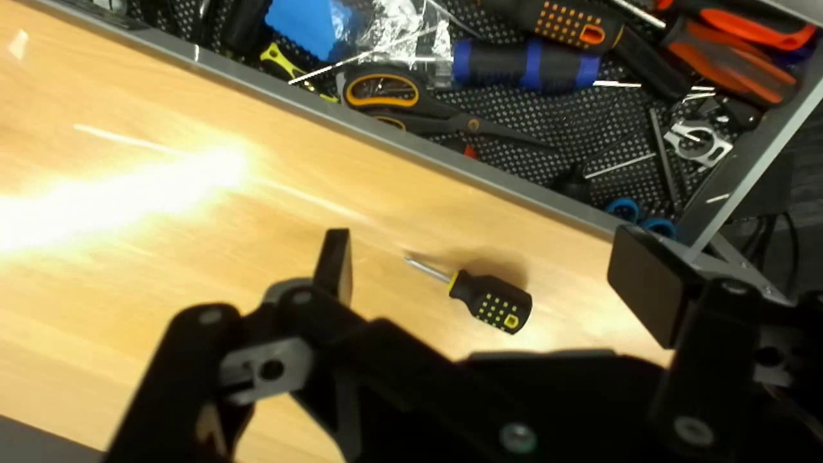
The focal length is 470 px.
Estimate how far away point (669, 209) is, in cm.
43.8
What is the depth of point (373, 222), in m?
0.352
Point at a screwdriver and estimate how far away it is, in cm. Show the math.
Location: (494, 299)
Edge pixels: (405, 258), (528, 318)
Size in the image = sqrt((528 - 405)^2 + (318 - 258)^2) = 137 px
Actual size: about 10.0 cm
Depth = focal length * actual size / size in the image = 470 * 10.0 / 137 = 34.3 cm
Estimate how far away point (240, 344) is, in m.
0.099
